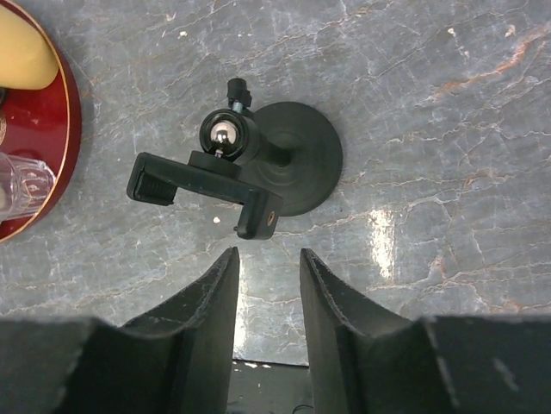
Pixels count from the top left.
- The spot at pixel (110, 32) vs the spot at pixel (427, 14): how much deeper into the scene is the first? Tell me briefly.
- Depth difference is 71 millimeters.
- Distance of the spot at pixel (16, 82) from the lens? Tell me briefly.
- Roughly 357 millimeters from the viewpoint.
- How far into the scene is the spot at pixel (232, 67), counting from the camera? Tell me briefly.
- The spot at pixel (232, 67) sits about 350 millimeters away.
